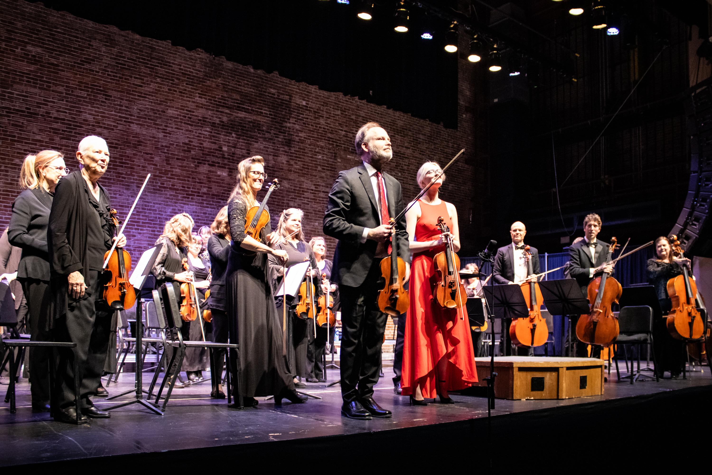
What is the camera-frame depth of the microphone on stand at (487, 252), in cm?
399.2
